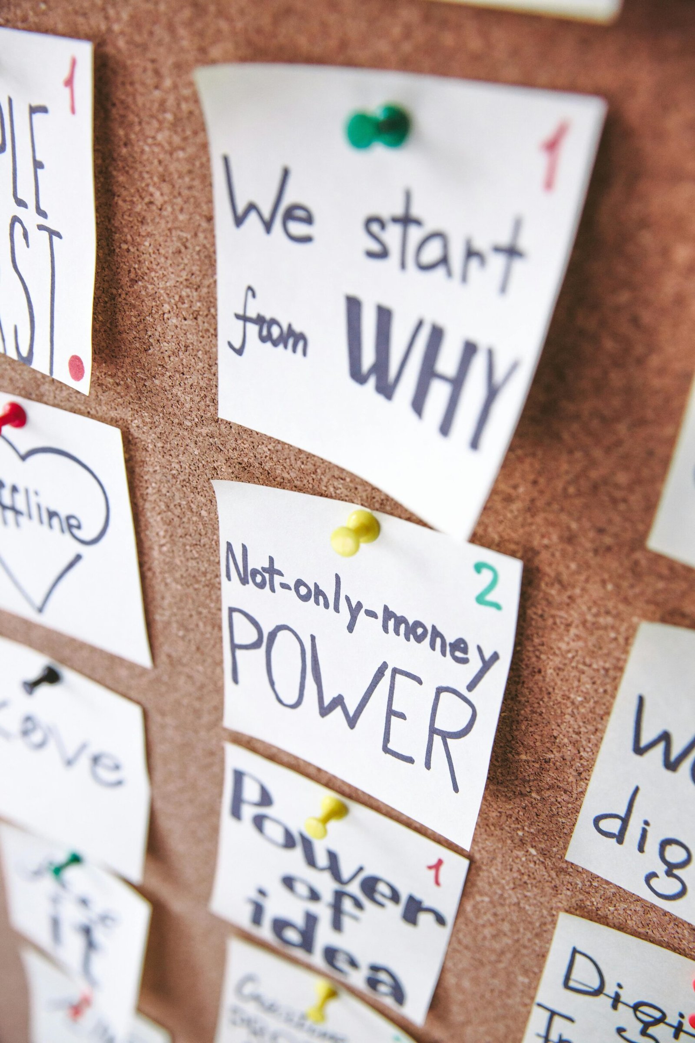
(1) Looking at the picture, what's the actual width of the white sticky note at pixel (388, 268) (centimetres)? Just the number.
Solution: 9.3
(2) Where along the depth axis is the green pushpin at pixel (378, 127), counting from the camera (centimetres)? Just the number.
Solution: 18.4
